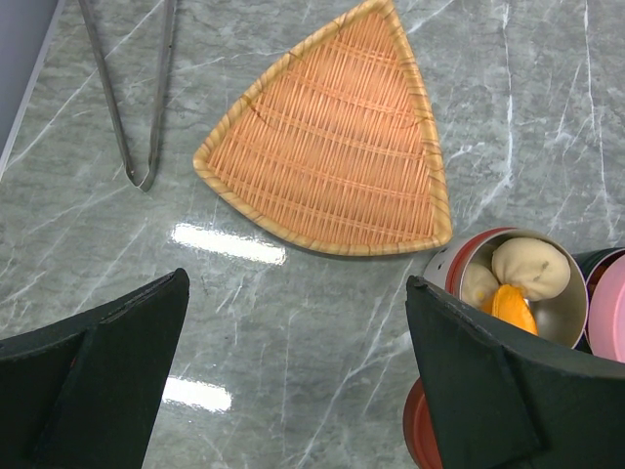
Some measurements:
* **closer to fingertips, the pink lid at [606, 315] vs the orange fan-shaped wicker plate at [324, 153]:** The orange fan-shaped wicker plate.
* **the beige dumpling at [528, 264] lateral side:** Right.
* **gripper advance to level with the beige dumpling at [528, 264]:** 9.3 cm.
